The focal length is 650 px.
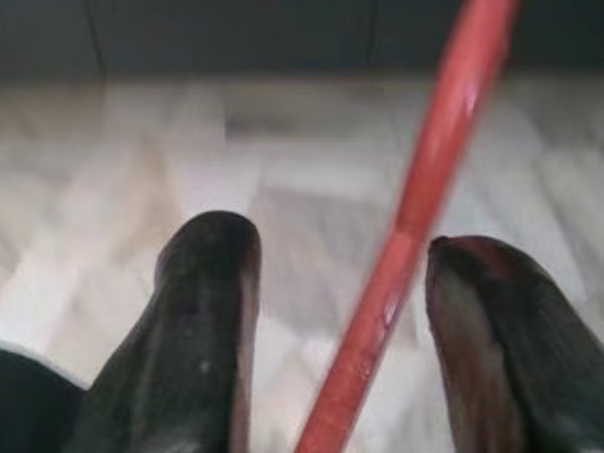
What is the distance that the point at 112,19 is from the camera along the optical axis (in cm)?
83.1

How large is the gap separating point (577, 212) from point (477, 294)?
1065mm

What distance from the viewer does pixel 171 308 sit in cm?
7.1

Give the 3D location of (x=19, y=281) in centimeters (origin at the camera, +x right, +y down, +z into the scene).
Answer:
(-41.7, 8.1, 95.6)

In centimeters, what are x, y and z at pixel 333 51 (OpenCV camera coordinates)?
(4.4, -23.9, 87.8)

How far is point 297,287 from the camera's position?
3.171ft

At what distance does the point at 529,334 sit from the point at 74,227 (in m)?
1.022

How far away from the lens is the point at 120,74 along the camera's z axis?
893 millimetres

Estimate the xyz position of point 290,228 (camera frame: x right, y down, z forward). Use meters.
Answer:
(-0.017, 0.003, 1.028)

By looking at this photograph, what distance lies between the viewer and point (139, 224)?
1.026 meters

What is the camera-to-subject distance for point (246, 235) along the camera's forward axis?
91 mm

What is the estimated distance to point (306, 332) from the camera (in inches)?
36.51

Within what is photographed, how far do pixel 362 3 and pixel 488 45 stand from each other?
30.07 inches

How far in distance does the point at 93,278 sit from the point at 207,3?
0.435 metres

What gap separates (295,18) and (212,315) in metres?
0.818

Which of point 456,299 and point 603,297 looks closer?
point 456,299

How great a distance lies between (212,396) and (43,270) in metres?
0.985

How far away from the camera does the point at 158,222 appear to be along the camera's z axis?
40.54 inches

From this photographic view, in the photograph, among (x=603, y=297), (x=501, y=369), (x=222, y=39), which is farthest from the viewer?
(x=603, y=297)

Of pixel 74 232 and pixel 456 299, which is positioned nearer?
pixel 456 299

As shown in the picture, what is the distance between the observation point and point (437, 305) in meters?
0.094

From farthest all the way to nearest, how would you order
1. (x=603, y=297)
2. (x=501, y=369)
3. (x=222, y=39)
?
(x=603, y=297), (x=222, y=39), (x=501, y=369)
